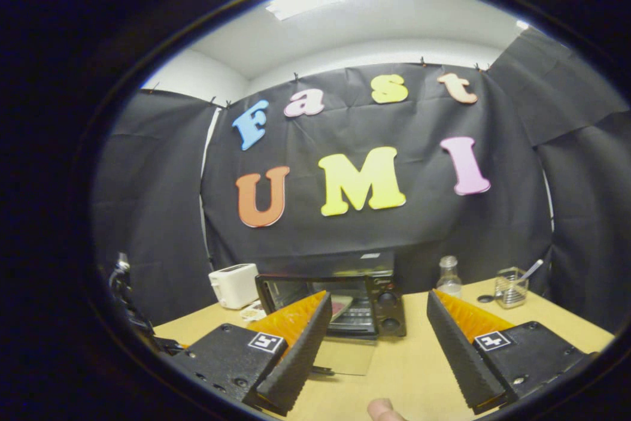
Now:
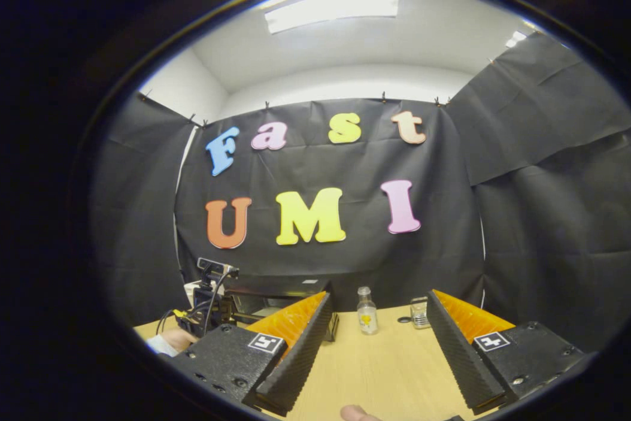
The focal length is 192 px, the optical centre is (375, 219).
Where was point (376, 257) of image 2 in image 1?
[443, 224]
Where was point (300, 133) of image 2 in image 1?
[339, 96]
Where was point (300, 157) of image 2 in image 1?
[343, 118]
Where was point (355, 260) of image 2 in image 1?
[419, 228]
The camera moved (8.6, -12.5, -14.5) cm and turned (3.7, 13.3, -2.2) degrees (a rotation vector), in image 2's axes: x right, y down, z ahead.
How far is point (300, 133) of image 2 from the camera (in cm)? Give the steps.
In image 1: (339, 96)
Lens distortion: too large to triangulate
Depth by eye ≈ 93.8 cm
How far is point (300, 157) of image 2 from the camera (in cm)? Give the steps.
In image 1: (343, 118)
Lens distortion: too large to triangulate
Depth by eye ≈ 92.3 cm
